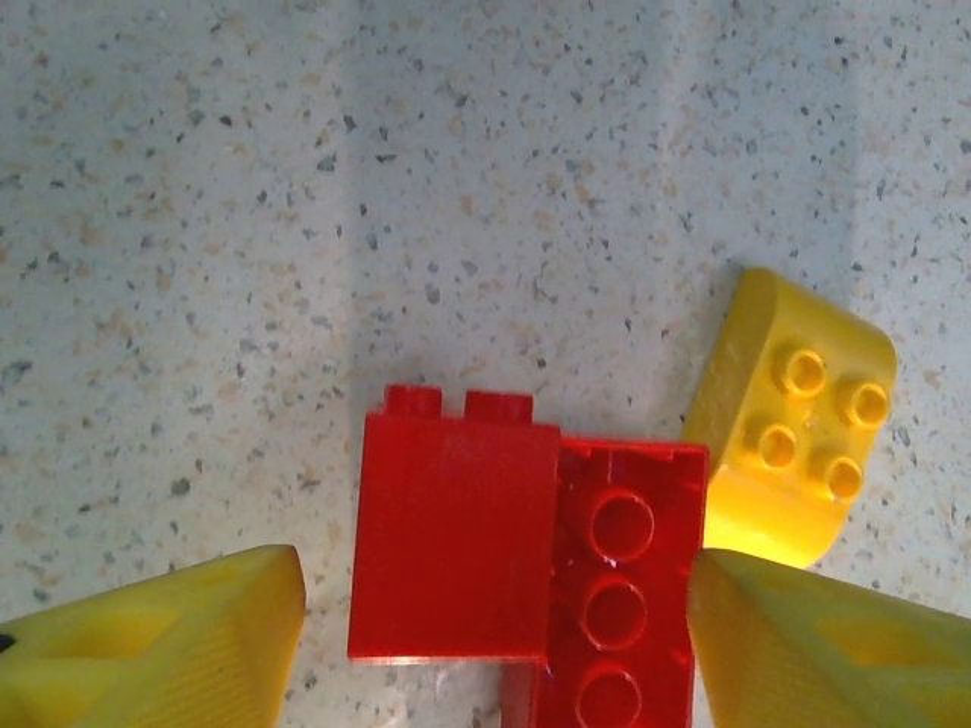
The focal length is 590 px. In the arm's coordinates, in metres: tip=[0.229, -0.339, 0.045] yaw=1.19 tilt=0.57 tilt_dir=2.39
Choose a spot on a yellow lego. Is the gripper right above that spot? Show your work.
Yellow lego: at (789, 433)
Spot straight below the gripper: (493, 579)
Error right in the picture ≈ 0.061 m
Error up in the picture ≈ 0.021 m
Picture right, in the arm's axes = (cos(yaw), sin(yaw)) = (cos(1.19), sin(1.19)) = (0.372, 0.928)
Picture up, in the arm's axes = (-sin(yaw), cos(yaw)) = (-0.928, 0.372)
Move = error right × picture right + error up × picture up = 0.061 × (0.372, 0.928) + 0.021 × (-0.928, 0.372) = (0.003, 0.064) m
Goal = tip + move = (0.229, -0.339) + (0.003, 0.064) = (0.232, -0.275) m
Length of the move = √(0.003² + 0.064²) = 0.064 m
Lined up (within 0.02 m)? 0.064 ≥ 0.02, so no
